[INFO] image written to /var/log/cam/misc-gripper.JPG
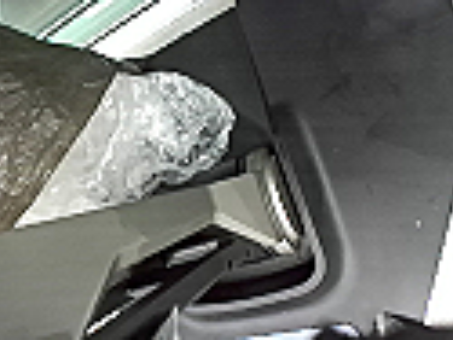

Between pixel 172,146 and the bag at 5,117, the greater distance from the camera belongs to pixel 172,146.
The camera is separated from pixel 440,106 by 13.2 inches.
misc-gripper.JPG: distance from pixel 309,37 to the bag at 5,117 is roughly 12.9 inches
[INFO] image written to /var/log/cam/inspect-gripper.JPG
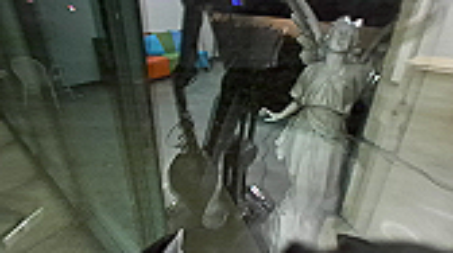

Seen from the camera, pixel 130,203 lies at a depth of 36.2 inches.
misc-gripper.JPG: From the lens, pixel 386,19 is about 14.3 inches away.
